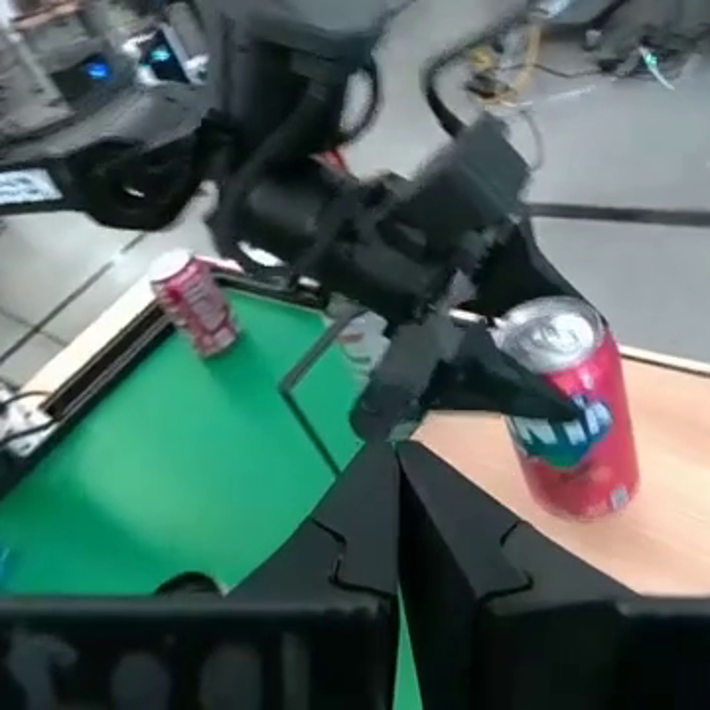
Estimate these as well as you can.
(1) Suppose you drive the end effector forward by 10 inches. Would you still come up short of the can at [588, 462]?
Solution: no
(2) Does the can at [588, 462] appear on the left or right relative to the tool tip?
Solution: right
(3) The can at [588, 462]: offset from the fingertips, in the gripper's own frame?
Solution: right 5.0 inches, down 4.6 inches, forward 8.2 inches
